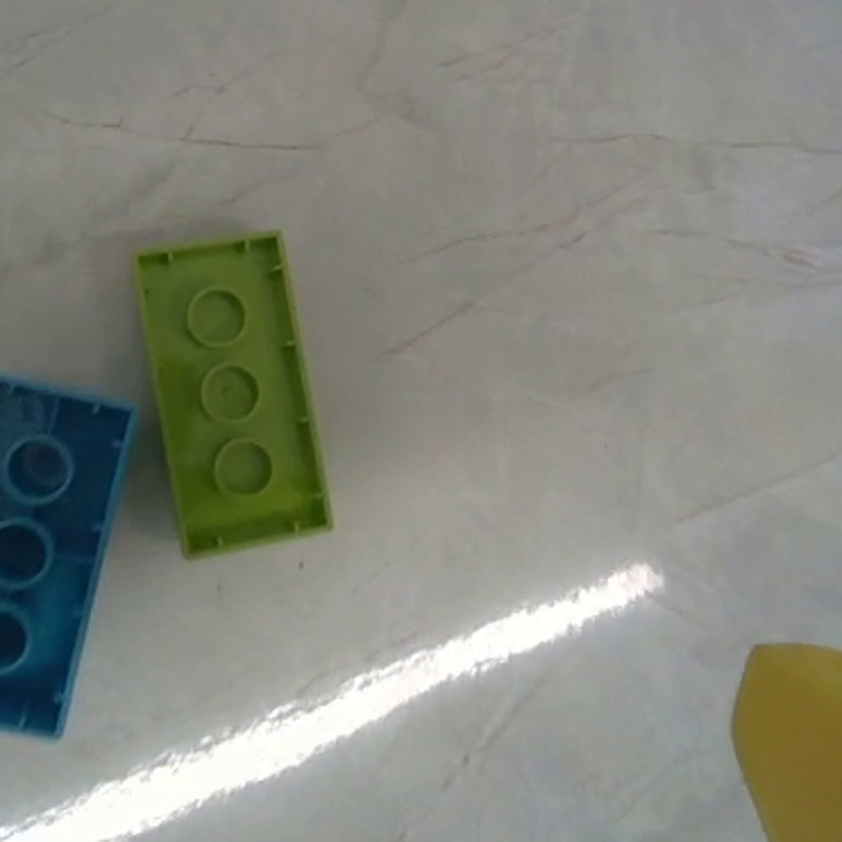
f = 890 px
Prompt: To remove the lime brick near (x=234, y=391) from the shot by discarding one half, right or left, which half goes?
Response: left

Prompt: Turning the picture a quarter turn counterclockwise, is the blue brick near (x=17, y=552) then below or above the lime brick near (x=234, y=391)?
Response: below

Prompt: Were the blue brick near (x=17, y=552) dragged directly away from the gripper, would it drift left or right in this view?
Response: left

